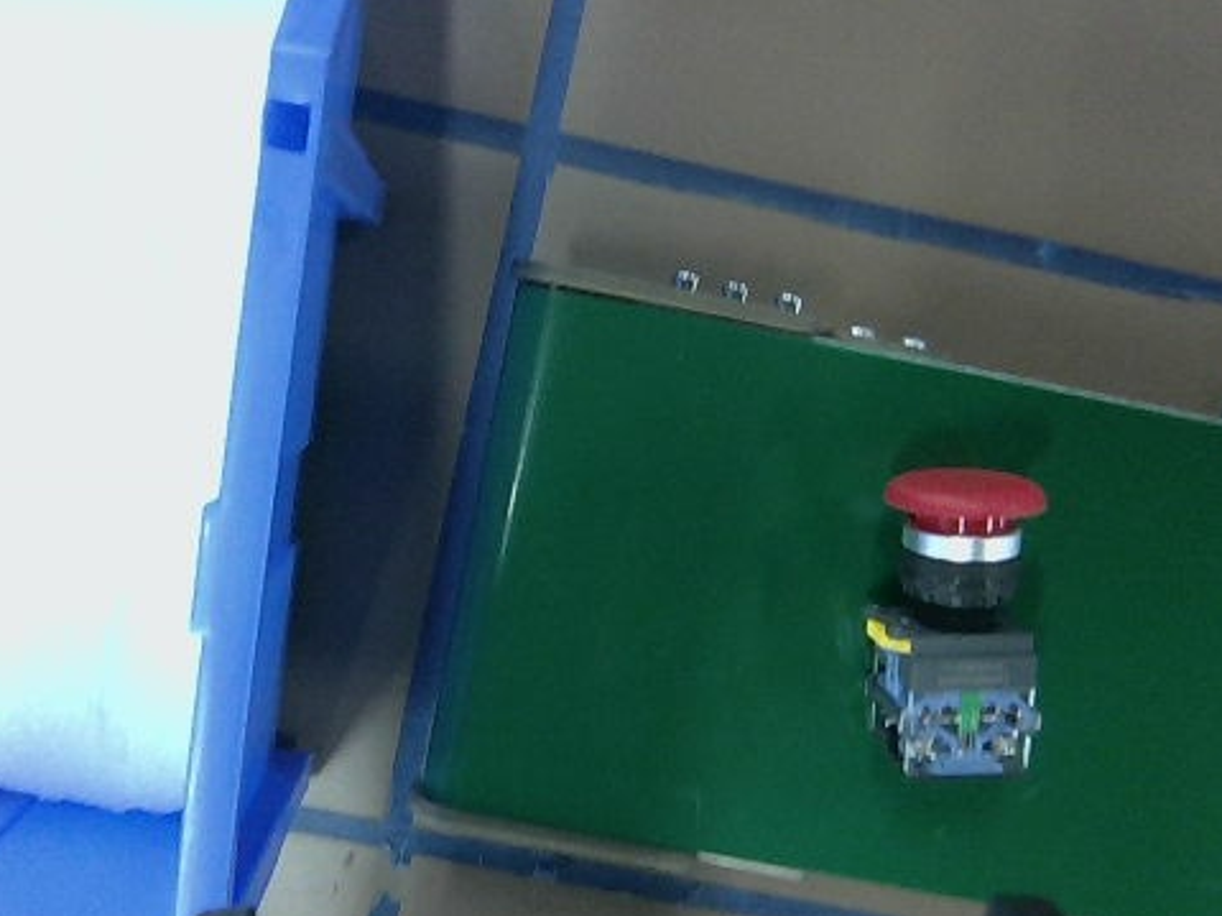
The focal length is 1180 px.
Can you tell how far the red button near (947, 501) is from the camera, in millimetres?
around 307 millimetres
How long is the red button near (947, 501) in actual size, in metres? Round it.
around 0.04 metres
